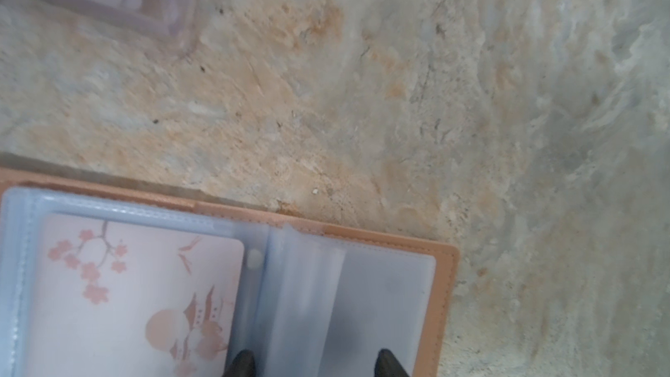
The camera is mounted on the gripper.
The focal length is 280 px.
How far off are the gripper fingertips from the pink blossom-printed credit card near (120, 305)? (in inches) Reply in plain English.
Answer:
Measured from the fingertips, the pink blossom-printed credit card near (120, 305) is 2.5in away.
